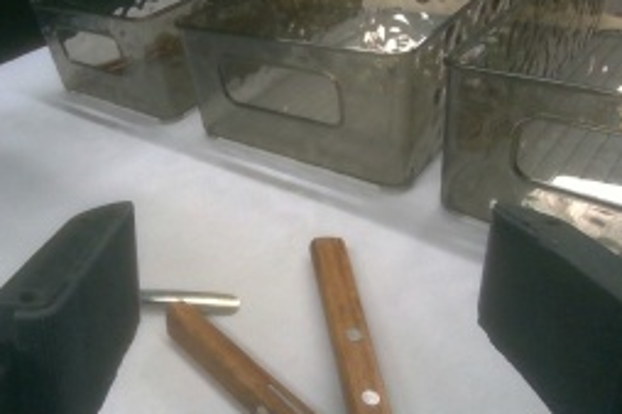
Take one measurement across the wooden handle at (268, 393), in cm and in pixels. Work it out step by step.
Physical span ≈ 1.4 cm
Endpoints: (251, 411), (278, 383)
Span in pixels = sqrt((278 - 251)^2 + (411 - 383)^2) = 39 px
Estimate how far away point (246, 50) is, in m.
0.288
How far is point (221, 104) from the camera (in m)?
0.332
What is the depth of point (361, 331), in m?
0.195
